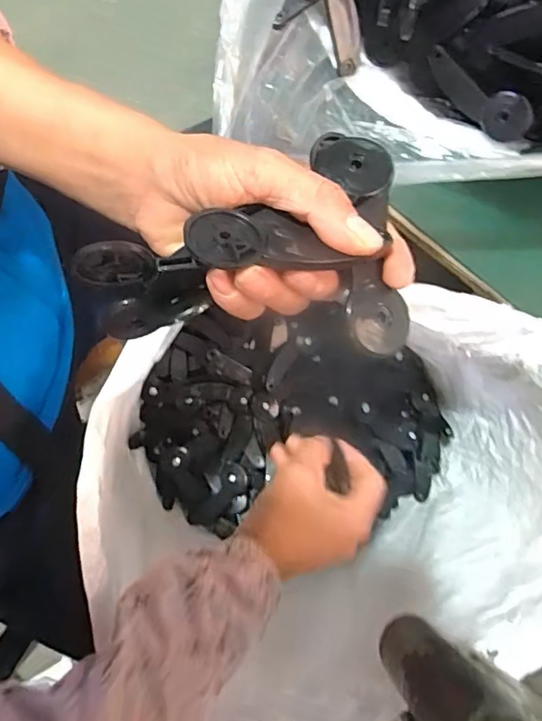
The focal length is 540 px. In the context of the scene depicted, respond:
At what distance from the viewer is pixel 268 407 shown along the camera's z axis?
0.653 m

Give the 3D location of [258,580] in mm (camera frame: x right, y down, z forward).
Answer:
(-11, 131, 365)

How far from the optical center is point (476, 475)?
24.59 inches

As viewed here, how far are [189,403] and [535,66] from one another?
1.588 ft

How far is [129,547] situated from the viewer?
18.39 inches

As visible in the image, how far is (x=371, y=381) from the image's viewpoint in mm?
657

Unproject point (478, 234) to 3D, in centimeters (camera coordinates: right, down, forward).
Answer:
(15.4, -9.9, 42.6)

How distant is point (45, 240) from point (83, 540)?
242 mm

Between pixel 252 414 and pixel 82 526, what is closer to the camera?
pixel 82 526

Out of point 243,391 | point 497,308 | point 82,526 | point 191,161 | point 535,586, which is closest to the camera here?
point 191,161

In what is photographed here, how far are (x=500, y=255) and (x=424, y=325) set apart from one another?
0.258 feet

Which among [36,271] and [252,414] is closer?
[36,271]

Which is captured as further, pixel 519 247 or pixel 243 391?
pixel 243 391

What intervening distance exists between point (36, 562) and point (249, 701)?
8.87 inches

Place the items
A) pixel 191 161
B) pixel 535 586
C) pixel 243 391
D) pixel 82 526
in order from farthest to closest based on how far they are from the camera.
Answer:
pixel 243 391 > pixel 535 586 > pixel 82 526 > pixel 191 161

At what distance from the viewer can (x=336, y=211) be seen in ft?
0.743

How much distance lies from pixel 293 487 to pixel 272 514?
0.023 metres

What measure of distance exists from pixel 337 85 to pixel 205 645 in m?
0.375

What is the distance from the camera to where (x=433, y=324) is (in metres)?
0.418

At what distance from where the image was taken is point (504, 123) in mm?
361

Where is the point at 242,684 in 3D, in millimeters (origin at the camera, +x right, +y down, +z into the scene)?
(-25, 219, 421)

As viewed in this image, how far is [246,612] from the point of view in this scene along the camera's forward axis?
1.186 feet

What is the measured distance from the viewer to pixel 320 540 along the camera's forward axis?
403mm
